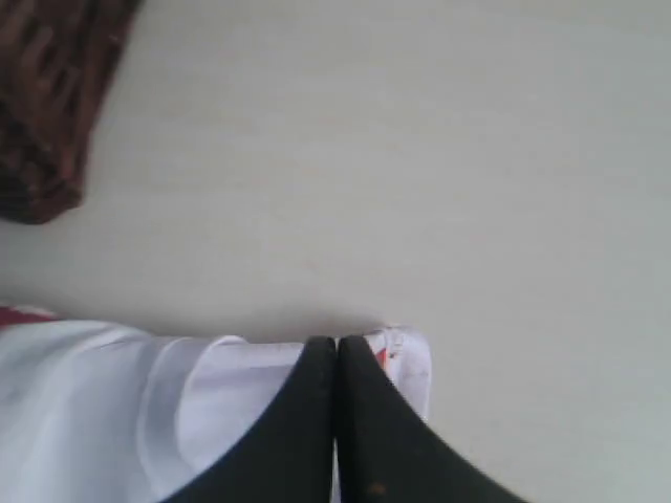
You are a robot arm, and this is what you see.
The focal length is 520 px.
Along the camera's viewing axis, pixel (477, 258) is 0.287 m out.
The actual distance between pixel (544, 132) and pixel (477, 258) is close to 0.093 m.
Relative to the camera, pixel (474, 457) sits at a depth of 0.256 m.
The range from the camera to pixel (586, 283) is 0.287 m.
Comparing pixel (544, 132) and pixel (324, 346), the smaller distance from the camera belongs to pixel (324, 346).
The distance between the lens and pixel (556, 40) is 0.336 m.
